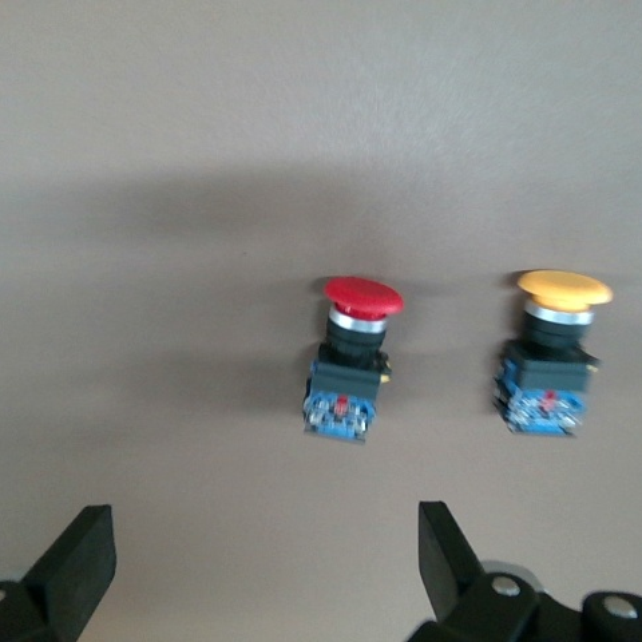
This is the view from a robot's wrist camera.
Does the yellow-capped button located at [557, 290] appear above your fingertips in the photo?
yes
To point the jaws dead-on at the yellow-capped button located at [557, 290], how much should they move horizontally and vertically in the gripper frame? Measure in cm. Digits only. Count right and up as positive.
(12.7, 6.6)
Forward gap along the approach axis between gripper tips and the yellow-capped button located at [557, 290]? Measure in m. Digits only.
0.074
